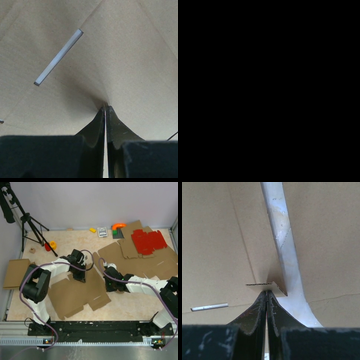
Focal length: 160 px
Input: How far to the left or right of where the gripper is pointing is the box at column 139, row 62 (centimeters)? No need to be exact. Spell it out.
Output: three centimetres to the right
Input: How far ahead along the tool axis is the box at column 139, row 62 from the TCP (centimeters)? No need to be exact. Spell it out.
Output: two centimetres
